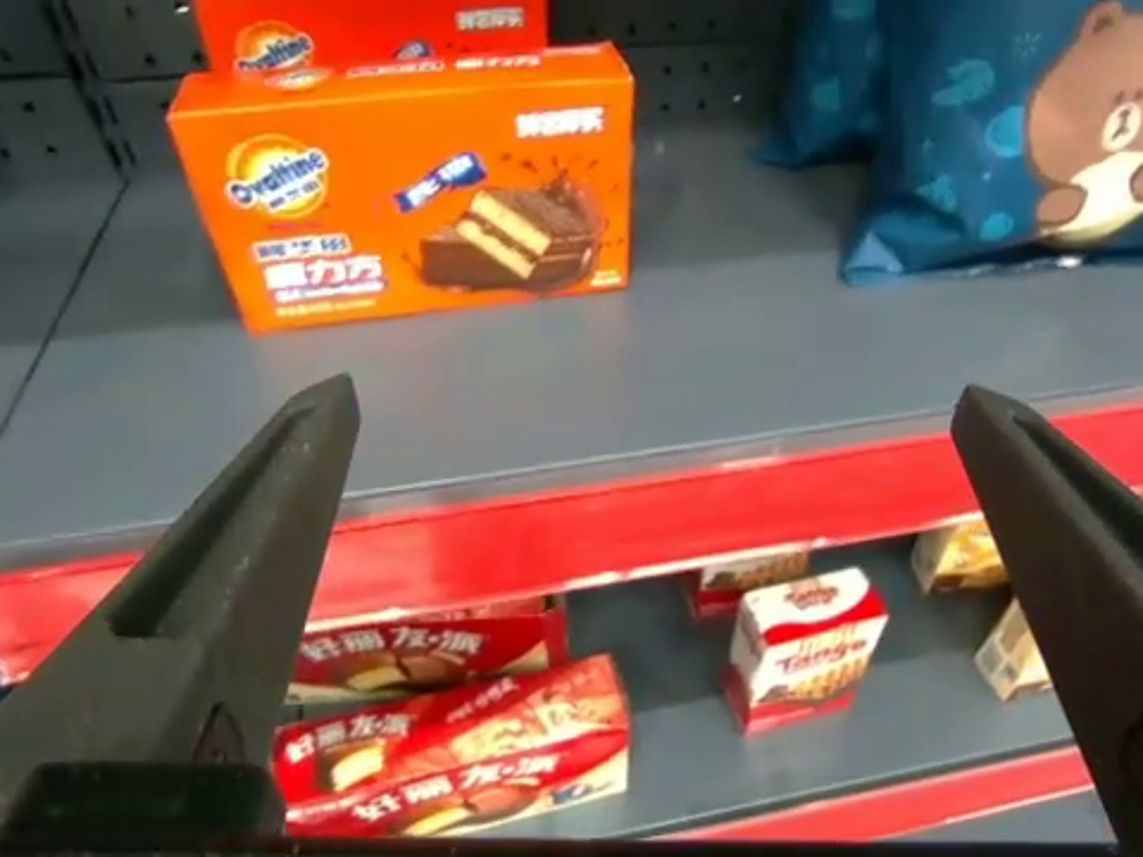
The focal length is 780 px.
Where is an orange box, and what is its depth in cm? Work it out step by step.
Position in the image: (408, 179)
Edge pixels: (197, 206), (629, 172)
Span in pixels = √((629 − 197)² + (206 − 172)²) = 433 px
True span ≈ 17.4 cm
Distance = focal length × true span ÷ span in pixels = 780 × 17.4 ÷ 433 = 31.3 cm
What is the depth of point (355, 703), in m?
0.619
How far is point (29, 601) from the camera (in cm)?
26.0
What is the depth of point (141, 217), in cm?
41.7
